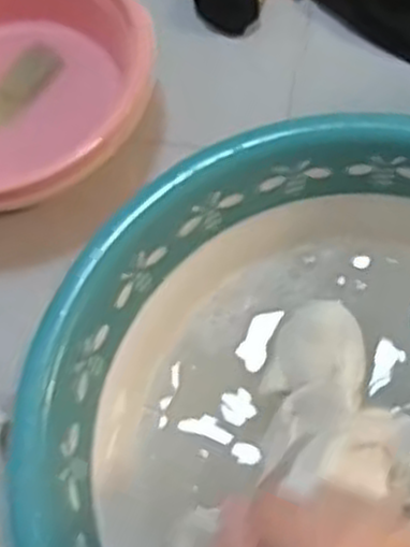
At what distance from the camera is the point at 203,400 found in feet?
1.758

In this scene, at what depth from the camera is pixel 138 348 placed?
0.549 meters

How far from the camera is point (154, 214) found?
48.9 centimetres

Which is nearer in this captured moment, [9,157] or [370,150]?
[370,150]

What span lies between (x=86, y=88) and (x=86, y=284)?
20.50 inches

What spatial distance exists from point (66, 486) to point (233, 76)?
0.641 meters

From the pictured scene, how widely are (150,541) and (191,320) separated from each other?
0.135m

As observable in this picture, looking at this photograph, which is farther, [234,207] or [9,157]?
[9,157]

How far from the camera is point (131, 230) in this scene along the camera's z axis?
0.485m

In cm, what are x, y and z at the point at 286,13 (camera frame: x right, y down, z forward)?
(9.6, -30.8, 98.6)

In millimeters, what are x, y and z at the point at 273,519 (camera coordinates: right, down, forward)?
(28, 98, 344)

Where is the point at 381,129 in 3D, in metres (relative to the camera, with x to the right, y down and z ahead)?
(0.106, -0.087, 0.498)

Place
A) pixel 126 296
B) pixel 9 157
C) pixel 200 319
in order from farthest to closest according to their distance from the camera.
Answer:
pixel 9 157 > pixel 200 319 > pixel 126 296

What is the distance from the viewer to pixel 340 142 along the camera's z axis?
503mm

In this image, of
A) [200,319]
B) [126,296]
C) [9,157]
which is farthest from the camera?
[9,157]

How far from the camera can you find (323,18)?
0.981 m

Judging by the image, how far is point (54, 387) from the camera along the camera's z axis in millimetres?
461

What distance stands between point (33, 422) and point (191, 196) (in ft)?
0.497

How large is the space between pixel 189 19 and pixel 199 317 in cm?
53.7

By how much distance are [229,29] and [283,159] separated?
1.722 ft

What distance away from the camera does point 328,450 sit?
397mm

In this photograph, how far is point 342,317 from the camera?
0.538 metres
